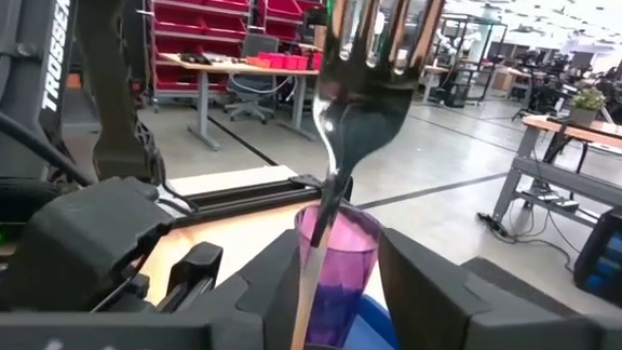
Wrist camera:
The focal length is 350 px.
Comparing pixel (x=616, y=266) with pixel (x=262, y=140), the object at greater depth is pixel (x=262, y=140).
Pixel (x=512, y=41) and pixel (x=382, y=165) are 3.79 meters apart.
The distance from pixel (x=585, y=120) to pixel (x=201, y=45) is 3.32 meters.
The depth of pixel (x=201, y=45) is 3.61 meters.
The camera is separated from pixel (x=569, y=34) by 4.96 meters.
From the viewpoint of this photo, pixel (x=382, y=165) is 3.30 meters away.
